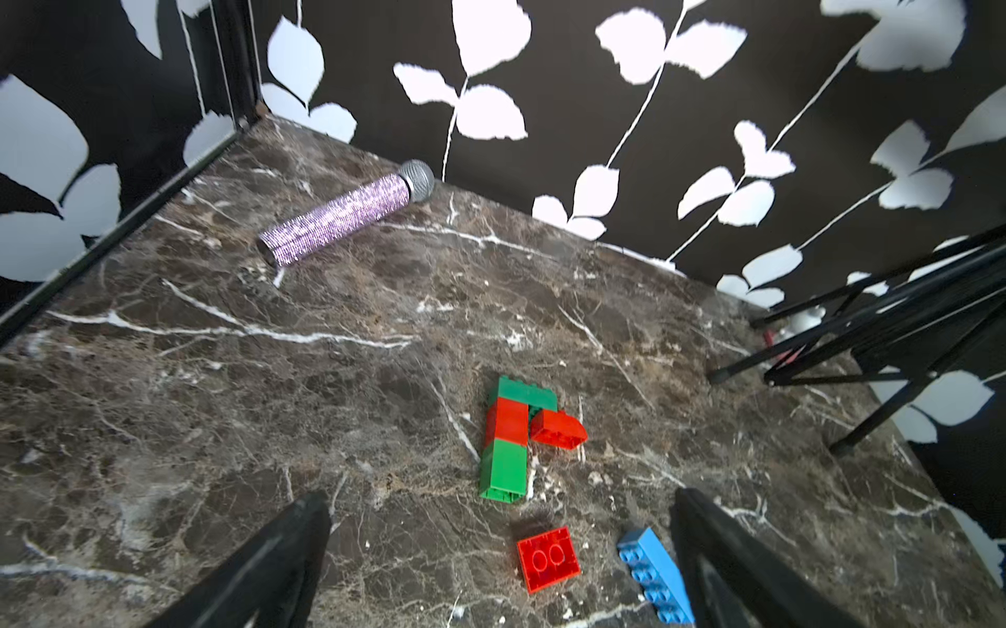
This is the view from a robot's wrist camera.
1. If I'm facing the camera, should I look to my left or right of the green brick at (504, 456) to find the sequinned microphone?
right
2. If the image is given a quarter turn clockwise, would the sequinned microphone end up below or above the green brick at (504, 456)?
above
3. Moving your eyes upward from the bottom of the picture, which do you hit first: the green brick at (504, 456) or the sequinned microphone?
the green brick
